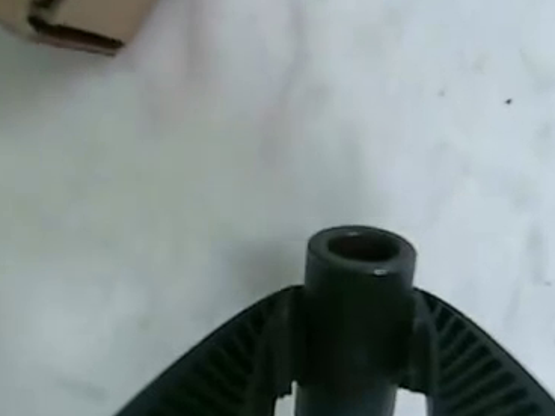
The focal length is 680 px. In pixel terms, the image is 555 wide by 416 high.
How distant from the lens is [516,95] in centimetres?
13.7

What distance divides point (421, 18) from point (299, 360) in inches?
2.85

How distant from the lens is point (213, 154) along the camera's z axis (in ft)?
0.477

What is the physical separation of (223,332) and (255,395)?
0.017 metres

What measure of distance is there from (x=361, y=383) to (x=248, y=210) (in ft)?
0.152

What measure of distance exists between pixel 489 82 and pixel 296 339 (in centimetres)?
6.6

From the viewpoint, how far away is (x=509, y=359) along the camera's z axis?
10.4cm

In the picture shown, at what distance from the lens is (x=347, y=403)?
0.394 ft

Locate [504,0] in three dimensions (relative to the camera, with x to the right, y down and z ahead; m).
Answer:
(0.046, -0.042, 0.135)

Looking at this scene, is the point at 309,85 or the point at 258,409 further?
the point at 309,85

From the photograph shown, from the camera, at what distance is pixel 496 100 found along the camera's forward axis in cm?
13.8

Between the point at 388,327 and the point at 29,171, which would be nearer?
the point at 388,327

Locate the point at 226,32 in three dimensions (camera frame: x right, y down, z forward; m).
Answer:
(-0.010, -0.036, 0.142)

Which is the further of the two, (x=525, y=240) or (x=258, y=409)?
(x=525, y=240)

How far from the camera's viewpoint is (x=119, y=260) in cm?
15.1

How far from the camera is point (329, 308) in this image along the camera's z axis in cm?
11.6

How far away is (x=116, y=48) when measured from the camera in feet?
0.430

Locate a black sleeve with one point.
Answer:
(353, 383)
